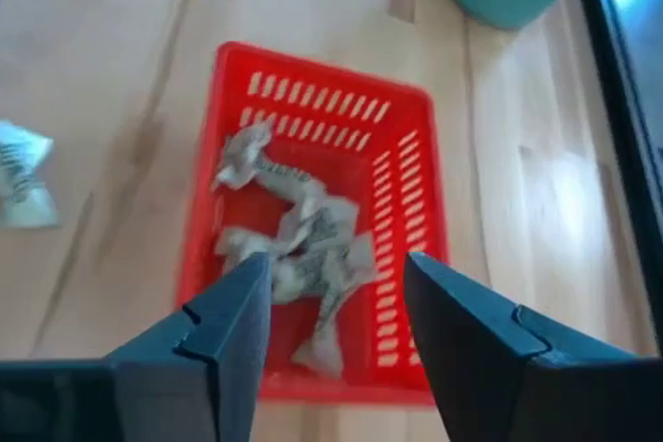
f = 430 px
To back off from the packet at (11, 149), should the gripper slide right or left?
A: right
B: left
A
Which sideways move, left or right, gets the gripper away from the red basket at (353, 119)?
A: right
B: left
B
